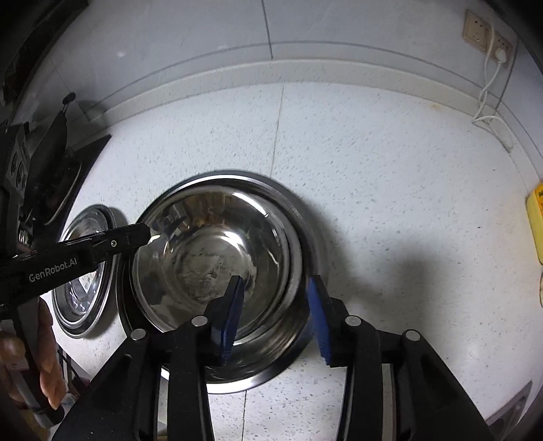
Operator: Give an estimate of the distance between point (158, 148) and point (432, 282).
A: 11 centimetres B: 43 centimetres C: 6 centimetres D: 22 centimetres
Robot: B
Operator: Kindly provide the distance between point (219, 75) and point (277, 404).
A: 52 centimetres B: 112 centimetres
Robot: A
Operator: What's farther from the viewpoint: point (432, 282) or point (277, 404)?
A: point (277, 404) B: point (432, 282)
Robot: B
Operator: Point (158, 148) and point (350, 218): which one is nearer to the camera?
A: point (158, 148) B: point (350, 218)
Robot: B
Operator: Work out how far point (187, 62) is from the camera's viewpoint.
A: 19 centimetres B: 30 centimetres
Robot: B
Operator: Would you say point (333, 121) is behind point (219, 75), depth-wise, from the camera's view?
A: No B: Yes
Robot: A
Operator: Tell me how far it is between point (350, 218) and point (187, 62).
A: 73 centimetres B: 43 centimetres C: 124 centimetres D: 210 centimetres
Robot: B
